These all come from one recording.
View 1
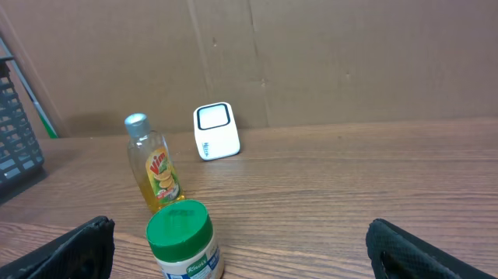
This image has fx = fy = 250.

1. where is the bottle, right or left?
Left.
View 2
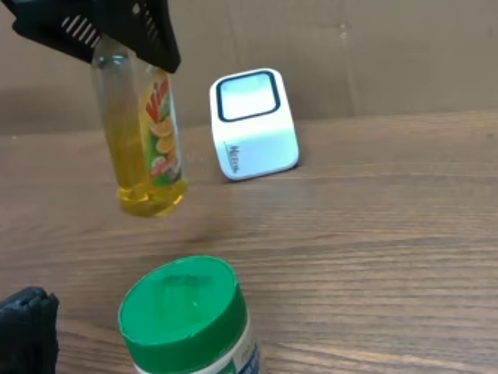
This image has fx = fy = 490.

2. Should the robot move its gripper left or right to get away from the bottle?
Right.
